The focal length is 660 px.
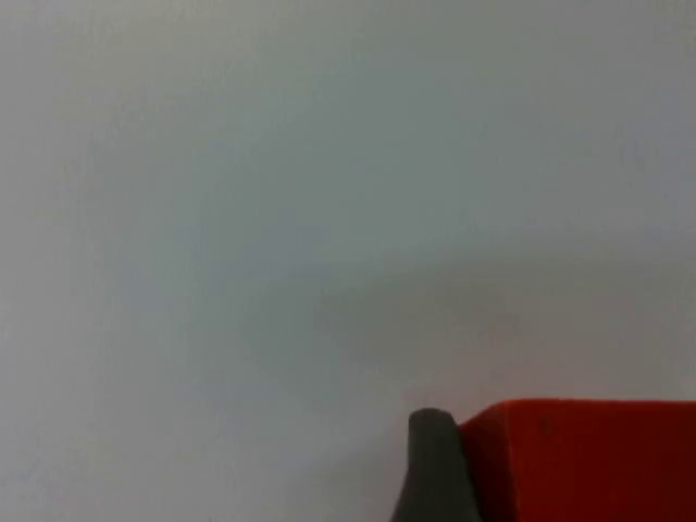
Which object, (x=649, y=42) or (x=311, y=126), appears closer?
(x=311, y=126)

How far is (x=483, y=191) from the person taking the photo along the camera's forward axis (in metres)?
0.167

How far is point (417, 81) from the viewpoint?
0.581 feet

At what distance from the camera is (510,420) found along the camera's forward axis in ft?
0.311

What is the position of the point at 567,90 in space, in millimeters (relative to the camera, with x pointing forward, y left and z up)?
(186, -61, 53)

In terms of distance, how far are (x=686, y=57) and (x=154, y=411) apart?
0.598 ft

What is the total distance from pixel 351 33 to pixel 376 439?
10.8cm

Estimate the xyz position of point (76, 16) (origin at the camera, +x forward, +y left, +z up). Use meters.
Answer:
(0.164, 0.066, 0.064)

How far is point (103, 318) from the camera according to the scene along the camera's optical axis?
0.445ft

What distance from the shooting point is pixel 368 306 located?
0.487 feet

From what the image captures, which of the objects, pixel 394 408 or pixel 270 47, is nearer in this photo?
pixel 394 408

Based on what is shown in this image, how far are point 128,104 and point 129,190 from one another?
23 mm

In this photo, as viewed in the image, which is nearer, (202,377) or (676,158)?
(202,377)

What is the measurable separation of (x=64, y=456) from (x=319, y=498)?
0.048 m

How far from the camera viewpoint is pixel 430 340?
0.486 ft

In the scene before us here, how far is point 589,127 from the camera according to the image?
18.2cm

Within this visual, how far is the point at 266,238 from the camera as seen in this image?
0.150 meters

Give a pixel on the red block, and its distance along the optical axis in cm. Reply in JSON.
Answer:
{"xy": [587, 458], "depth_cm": 9.4}
